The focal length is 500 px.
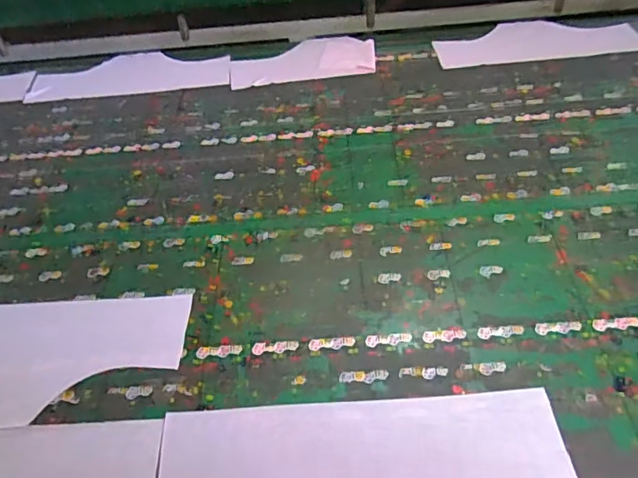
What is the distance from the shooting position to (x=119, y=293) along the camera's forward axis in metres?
0.752

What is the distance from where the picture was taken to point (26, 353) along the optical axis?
690 millimetres

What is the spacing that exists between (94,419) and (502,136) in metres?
0.812

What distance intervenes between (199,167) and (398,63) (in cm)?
51.5

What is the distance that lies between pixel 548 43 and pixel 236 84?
71.3cm

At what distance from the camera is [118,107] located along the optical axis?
3.547 ft

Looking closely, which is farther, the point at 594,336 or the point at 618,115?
the point at 618,115

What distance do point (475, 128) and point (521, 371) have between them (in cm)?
49.9

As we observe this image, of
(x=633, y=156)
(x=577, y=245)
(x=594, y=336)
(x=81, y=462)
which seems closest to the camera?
(x=81, y=462)

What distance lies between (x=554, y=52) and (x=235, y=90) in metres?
0.718

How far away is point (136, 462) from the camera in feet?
1.911

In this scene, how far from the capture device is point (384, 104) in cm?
102.0

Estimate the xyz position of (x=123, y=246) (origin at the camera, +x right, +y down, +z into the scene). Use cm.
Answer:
(-31.9, 1.3, 81.2)

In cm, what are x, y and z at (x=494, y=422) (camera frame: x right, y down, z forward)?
(20.9, 21.8, 59.2)

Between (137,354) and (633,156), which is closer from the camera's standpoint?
(137,354)

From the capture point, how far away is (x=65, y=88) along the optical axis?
117.1cm

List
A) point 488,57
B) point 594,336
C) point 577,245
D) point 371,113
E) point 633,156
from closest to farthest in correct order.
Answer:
point 594,336, point 577,245, point 633,156, point 371,113, point 488,57

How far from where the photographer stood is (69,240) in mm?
837

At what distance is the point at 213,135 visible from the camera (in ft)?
3.295

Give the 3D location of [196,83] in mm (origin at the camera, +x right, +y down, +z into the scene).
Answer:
(-274, -350, 1121)

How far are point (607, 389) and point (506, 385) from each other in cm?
11.8

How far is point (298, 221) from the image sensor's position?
0.826m

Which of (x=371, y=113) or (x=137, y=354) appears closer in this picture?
(x=137, y=354)
